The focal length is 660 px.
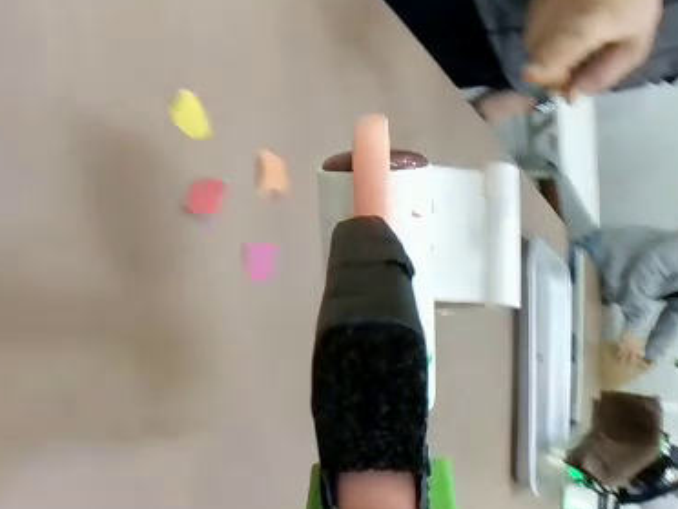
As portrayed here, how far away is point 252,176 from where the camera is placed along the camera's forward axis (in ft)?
1.177

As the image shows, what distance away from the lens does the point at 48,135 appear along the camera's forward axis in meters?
0.240

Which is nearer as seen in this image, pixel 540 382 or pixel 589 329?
pixel 540 382

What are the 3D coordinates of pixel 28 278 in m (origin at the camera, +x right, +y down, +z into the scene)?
(-0.117, 0.006, 0.229)

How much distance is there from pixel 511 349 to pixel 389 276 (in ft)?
2.488

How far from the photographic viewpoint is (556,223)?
1187mm

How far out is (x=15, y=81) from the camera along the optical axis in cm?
22.6

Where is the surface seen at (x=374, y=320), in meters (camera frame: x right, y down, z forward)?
(0.005, 0.010, 0.096)

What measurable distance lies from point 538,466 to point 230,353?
78.0 cm

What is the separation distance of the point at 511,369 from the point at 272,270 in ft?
1.824

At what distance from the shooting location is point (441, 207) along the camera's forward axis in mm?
495

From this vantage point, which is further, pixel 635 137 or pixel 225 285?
pixel 635 137

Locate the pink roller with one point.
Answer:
(405, 227)

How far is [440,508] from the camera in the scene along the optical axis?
0.122 m

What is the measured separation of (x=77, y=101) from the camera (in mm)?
253

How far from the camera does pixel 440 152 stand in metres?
0.626

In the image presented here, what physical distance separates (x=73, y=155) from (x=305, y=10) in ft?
0.718

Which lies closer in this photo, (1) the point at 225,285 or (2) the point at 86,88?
(2) the point at 86,88
